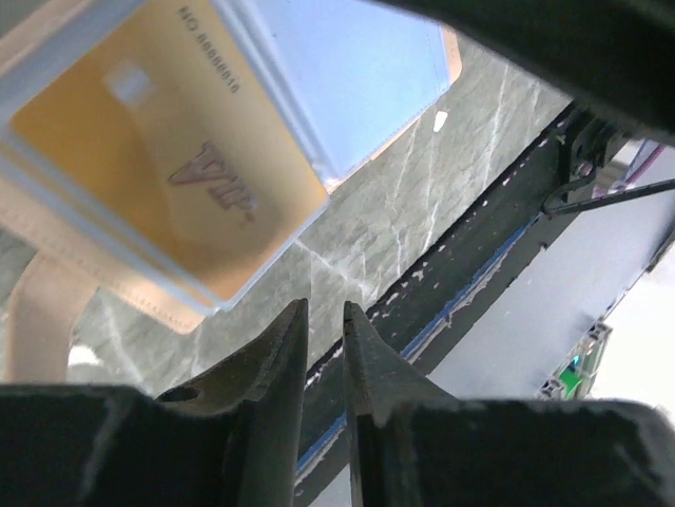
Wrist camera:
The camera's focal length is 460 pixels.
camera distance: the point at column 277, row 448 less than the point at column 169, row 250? Yes
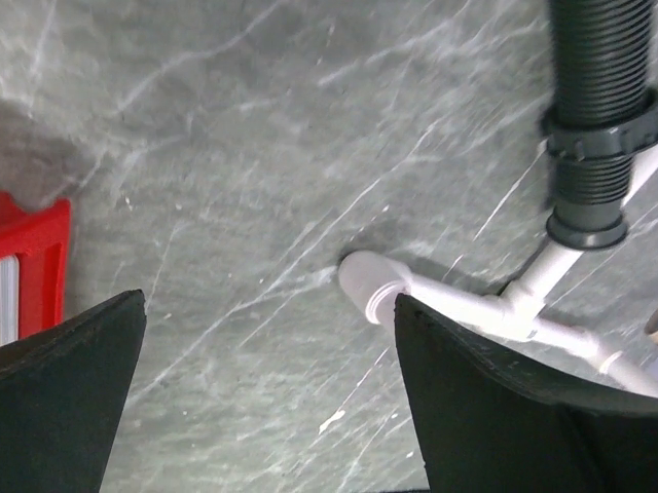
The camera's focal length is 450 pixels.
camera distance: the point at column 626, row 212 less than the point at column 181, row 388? No
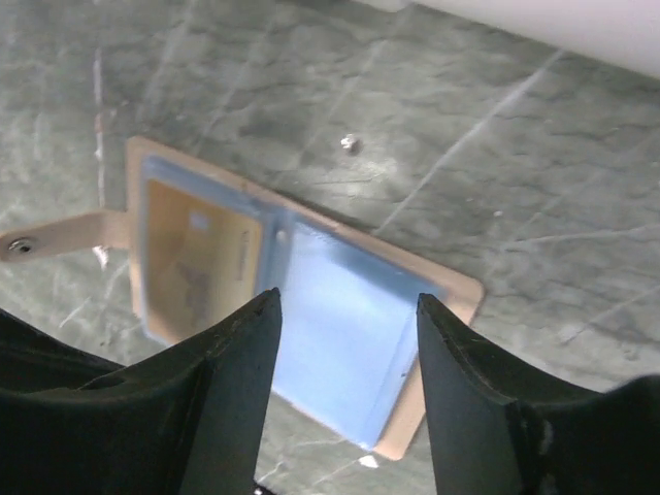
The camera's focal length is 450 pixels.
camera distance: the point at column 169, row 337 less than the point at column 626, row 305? No
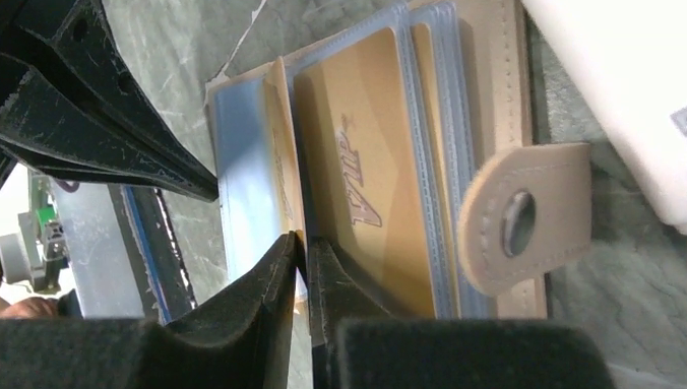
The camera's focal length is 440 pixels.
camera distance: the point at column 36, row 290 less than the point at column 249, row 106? No
